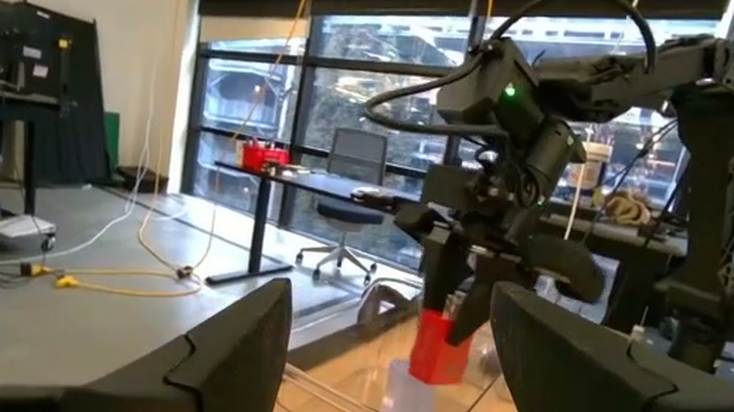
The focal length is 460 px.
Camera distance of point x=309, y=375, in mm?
485 millimetres
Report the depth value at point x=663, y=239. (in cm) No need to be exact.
107 centimetres
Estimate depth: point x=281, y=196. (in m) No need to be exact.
4.47 metres
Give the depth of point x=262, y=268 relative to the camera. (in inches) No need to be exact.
136 inches
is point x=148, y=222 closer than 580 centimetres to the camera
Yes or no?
yes
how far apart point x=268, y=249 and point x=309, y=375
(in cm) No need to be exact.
349 centimetres
